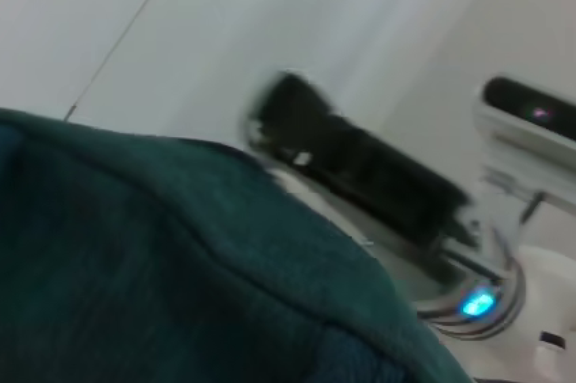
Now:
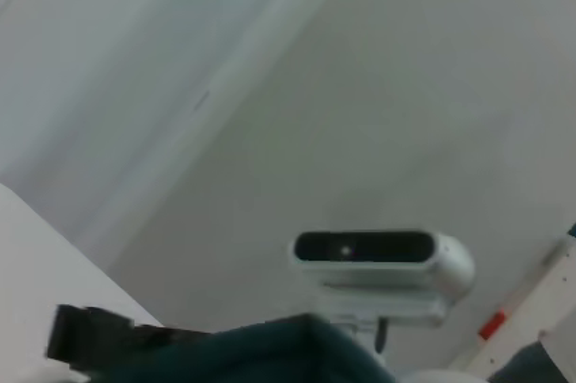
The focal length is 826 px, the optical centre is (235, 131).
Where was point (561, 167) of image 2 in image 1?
out of view
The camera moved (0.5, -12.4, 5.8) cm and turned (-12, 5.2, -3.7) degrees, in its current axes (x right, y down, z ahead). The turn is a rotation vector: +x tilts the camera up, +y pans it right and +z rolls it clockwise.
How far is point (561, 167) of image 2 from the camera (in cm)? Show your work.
Same point in image 1: out of view, so can't triangulate
Depth ≈ 164.4 cm
